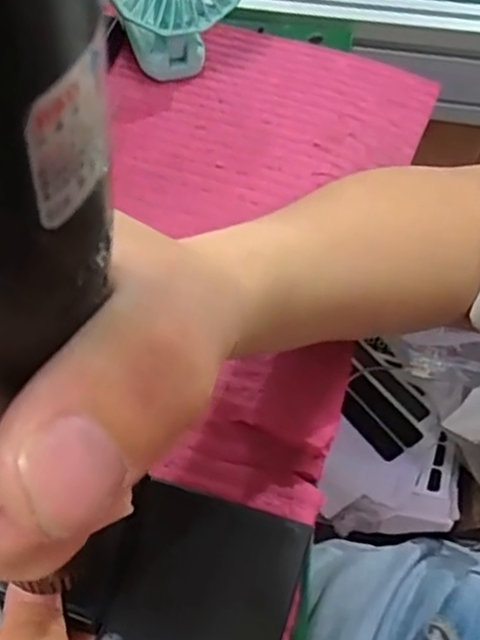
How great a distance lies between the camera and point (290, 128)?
0.421 metres

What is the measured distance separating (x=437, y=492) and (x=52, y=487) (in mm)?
995

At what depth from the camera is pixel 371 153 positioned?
42.4 cm

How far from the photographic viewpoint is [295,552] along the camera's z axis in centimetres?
26.0

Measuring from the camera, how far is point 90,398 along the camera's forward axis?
81mm

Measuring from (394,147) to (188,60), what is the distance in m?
0.146

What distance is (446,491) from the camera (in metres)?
1.002

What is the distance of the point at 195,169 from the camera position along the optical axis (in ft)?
1.285

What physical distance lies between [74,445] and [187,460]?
217 millimetres

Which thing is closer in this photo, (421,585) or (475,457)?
(421,585)

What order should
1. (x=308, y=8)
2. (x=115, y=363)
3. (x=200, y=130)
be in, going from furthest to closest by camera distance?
(x=308, y=8) → (x=200, y=130) → (x=115, y=363)

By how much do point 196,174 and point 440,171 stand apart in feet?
0.443

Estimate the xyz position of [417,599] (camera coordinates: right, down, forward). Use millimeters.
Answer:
(116, 186, 473)

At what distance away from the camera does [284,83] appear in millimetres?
452

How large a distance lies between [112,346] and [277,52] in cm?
43.2

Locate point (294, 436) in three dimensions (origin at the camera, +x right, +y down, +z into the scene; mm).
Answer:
(22, 50, 294)

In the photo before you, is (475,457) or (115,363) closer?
(115,363)

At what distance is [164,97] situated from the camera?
43.1 centimetres

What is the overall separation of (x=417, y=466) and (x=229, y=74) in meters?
0.727

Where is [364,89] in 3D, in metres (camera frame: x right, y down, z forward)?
(0.080, -0.152, 0.450)

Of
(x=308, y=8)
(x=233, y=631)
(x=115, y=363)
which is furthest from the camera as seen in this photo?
(x=308, y=8)

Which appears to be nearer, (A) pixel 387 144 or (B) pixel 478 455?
(A) pixel 387 144

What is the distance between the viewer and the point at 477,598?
0.419 metres
